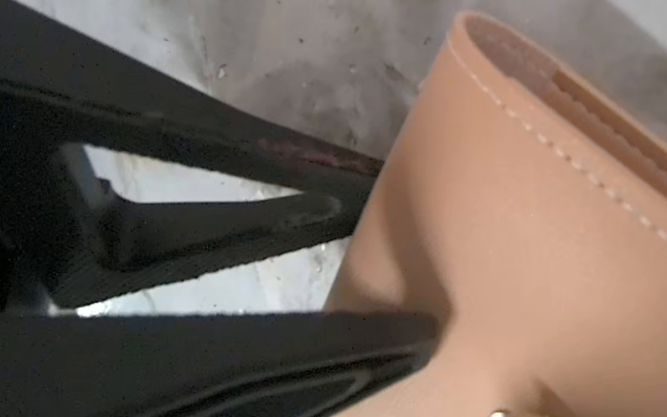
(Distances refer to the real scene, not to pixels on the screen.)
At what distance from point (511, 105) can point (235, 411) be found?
0.211 feet

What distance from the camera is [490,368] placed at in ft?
0.32

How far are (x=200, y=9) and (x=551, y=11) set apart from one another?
0.357 ft

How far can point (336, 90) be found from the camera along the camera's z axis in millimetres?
136

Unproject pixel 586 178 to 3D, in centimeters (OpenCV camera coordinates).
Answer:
(3.7, -0.4, 7.7)

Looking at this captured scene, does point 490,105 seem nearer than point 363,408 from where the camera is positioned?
Yes

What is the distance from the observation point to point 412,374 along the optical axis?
0.11 meters

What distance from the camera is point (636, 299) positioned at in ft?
0.25

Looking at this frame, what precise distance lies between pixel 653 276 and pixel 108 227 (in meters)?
0.10

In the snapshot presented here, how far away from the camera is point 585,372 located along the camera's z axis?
83mm

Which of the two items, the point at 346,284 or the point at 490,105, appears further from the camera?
the point at 346,284

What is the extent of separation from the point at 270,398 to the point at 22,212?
56mm

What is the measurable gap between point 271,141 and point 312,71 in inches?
1.30

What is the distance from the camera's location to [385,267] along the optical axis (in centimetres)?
11.3

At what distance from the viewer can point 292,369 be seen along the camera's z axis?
9.0 centimetres

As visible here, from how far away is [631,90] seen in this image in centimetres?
8.4

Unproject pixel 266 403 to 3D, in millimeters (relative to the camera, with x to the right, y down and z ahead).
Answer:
(-9, 30, 101)

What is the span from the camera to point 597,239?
0.254ft

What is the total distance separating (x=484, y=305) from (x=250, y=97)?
9.2 centimetres

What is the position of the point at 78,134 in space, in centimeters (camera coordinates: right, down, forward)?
(-3.9, -1.2, 10.6)
